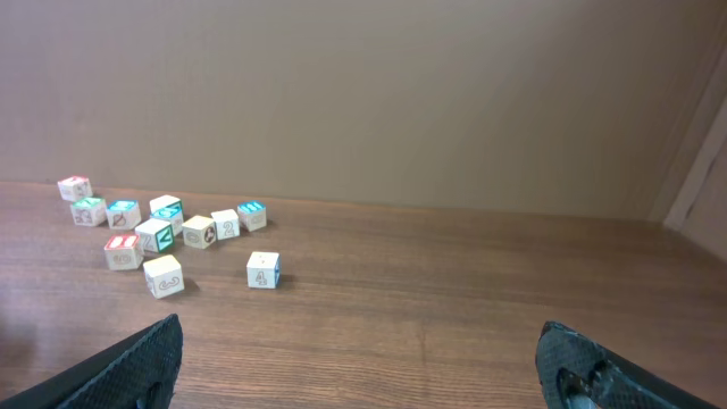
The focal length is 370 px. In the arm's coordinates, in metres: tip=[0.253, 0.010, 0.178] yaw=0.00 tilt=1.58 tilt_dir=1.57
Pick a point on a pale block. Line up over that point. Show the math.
Pale block: at (163, 268)
Where the gripper would land: below the image
Error right in the image ~ -0.197 m
Error up in the image ~ 0.247 m
Image right, in the arm's axes = (cos(yaw), sin(yaw)) = (cos(0.00), sin(0.00)) = (1.000, 0.000)
Image up, in the arm's axes = (-sin(yaw), cos(yaw)) = (0.000, 1.000)
Move = error right * image right + error up * image up = -0.197 * (1.000, 0.000) + 0.247 * (0.000, 1.000) = (-0.197, 0.247) m
Target = tip + move = (0.253, 0.010) + (-0.197, 0.247) = (0.056, 0.257) m
Length of the move = sqrt((-0.197)**2 + 0.247**2) = 0.316 m
Already lined up (within 0.02 m)? 0.316 >= 0.02, so no
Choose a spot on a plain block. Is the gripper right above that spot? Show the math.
Plain block: at (225, 217)
Where the gripper would land: below the image
Error right in the image ~ -0.174 m
Error up in the image ~ 0.371 m
Image right, in the arm's axes = (cos(yaw), sin(yaw)) = (cos(0.00), sin(0.00)) = (1.000, 0.000)
Image up, in the arm's axes = (-sin(yaw), cos(yaw)) = (0.000, 1.000)
Move = error right * image right + error up * image up = -0.174 * (1.000, 0.000) + 0.371 * (0.000, 1.000) = (-0.174, 0.371) m
Target = tip + move = (0.253, 0.010) + (-0.174, 0.371) = (0.079, 0.381) m
Length of the move = sqrt((-0.174)**2 + 0.371**2) = 0.410 m
Lined up (within 0.02 m)? 0.410 >= 0.02, so no
